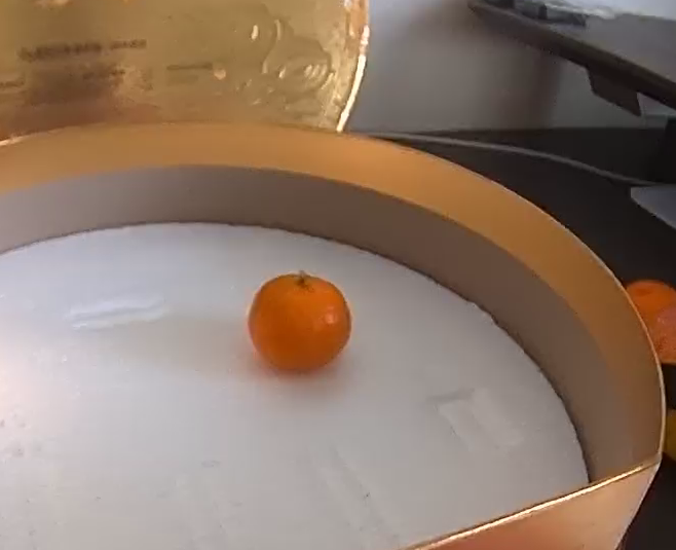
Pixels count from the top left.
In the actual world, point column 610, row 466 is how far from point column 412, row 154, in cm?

Around 19.4 cm.

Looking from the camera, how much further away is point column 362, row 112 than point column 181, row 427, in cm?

Around 36.0 cm.

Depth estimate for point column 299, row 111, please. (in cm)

Around 47.3 cm.

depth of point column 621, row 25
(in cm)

Around 62.7 cm.

